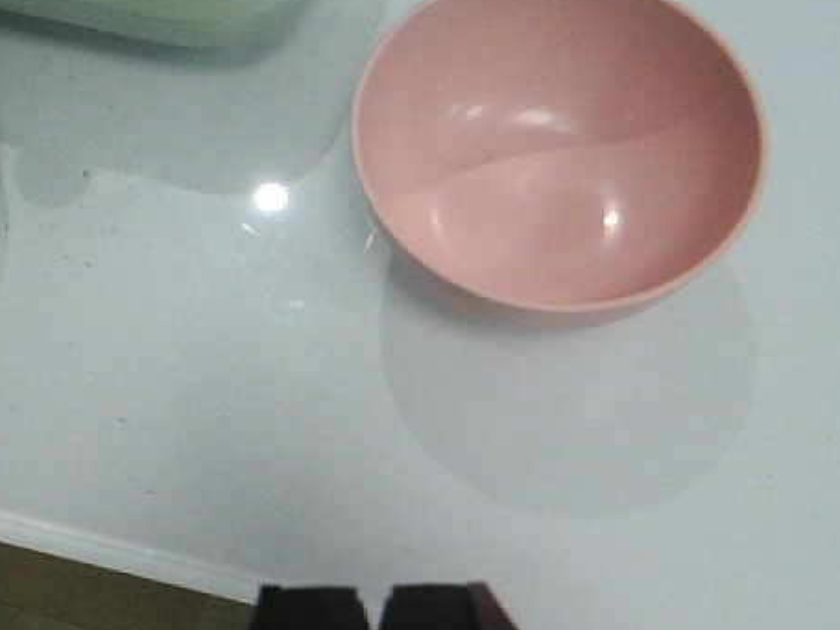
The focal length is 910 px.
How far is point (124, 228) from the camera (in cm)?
35.3
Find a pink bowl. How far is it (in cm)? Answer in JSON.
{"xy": [558, 139], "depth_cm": 35.0}
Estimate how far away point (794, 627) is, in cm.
30.0
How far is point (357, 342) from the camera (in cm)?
33.6
